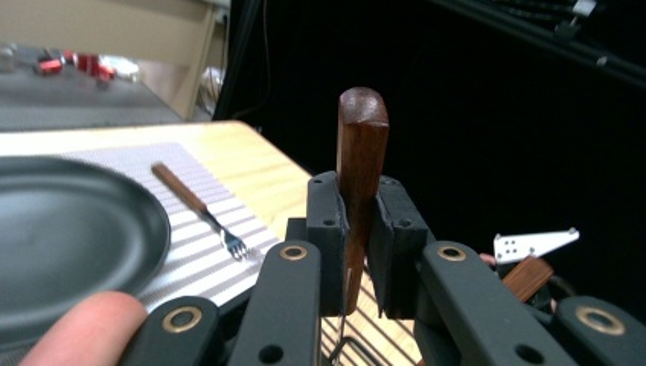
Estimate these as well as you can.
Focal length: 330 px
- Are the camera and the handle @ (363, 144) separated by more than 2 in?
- yep
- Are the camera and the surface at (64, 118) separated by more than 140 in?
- nope
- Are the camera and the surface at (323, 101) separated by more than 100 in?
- nope
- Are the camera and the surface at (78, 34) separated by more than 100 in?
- nope
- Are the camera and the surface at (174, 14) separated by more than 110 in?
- nope
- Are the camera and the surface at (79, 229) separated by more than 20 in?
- nope
